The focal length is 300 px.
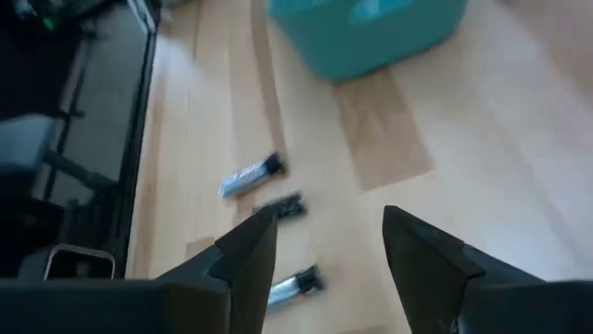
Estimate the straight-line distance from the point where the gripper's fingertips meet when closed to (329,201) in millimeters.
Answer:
84

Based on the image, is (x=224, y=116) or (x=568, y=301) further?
(x=224, y=116)

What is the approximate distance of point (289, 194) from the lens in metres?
0.206

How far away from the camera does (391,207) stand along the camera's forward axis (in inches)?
4.00

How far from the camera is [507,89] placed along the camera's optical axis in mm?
183

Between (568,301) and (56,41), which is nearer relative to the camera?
(568,301)

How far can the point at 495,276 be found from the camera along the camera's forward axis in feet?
0.192

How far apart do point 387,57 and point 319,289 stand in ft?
0.531

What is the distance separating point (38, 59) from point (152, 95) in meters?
0.296

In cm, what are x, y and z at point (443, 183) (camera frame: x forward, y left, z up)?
(17.3, -8.3, -0.8)

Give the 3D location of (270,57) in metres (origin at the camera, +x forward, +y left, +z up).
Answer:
(0.277, 0.028, 0.103)

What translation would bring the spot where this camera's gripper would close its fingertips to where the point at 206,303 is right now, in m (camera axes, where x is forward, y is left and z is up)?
(-0.061, 0.026, -0.003)

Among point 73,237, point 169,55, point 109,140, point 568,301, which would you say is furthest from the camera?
point 169,55

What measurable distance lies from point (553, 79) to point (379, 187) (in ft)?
0.397

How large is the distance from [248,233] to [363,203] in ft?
0.381

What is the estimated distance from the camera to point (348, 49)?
0.197 metres

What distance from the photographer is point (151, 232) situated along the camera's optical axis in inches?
9.22

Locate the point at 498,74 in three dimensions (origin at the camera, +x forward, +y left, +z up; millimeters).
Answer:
(190, -127, 60)

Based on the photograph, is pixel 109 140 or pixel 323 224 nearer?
pixel 323 224

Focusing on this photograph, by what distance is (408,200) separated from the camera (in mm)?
175

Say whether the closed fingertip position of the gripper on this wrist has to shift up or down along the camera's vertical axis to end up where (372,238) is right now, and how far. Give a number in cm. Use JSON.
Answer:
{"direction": "down", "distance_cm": 2.2}

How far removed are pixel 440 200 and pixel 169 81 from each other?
28.8 centimetres

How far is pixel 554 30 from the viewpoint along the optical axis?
0.190 m

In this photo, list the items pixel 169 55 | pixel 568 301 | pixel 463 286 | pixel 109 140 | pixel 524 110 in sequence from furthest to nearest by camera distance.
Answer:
1. pixel 169 55
2. pixel 109 140
3. pixel 524 110
4. pixel 463 286
5. pixel 568 301

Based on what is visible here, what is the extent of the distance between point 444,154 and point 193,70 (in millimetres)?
256

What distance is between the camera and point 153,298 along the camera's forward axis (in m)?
0.034

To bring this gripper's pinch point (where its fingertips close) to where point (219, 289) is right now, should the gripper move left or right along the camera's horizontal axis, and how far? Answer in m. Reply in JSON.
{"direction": "left", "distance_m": 0.025}
